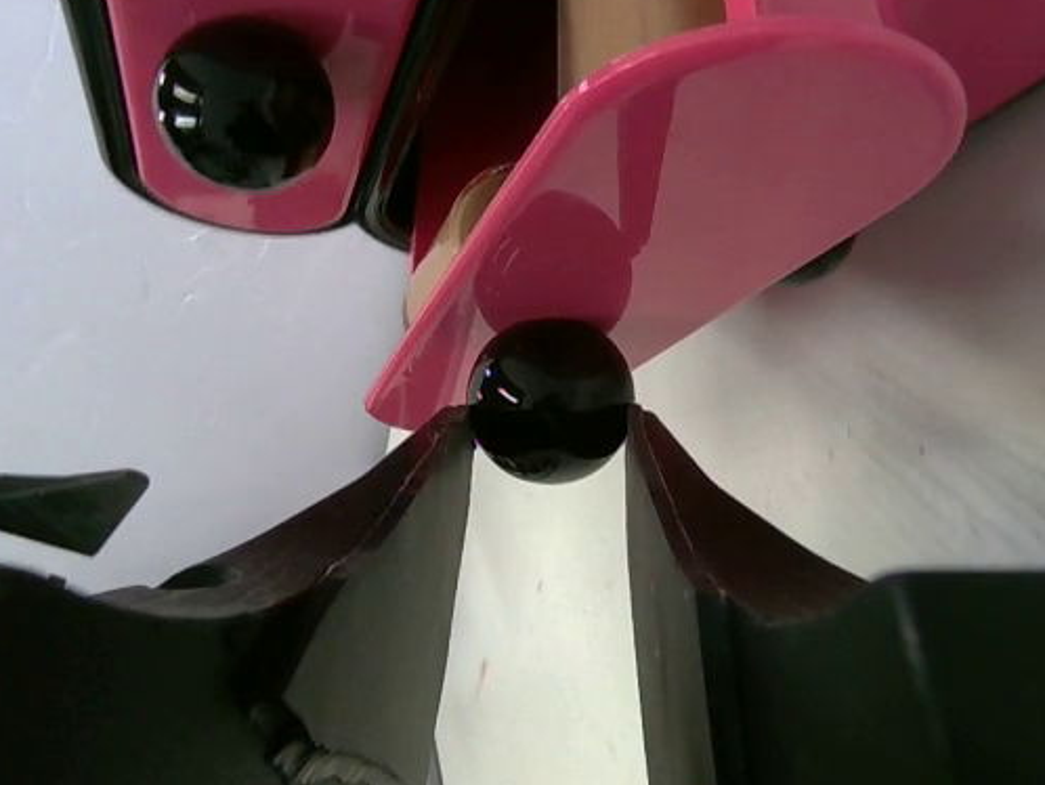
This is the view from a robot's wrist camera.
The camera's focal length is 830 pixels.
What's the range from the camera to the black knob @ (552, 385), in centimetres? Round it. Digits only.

14

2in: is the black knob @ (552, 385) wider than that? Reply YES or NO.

NO

